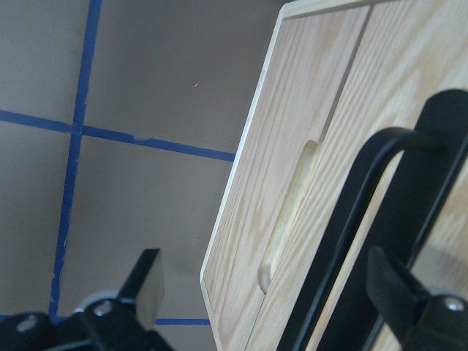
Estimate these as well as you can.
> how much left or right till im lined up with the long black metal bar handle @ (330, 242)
Right 2.8 cm.
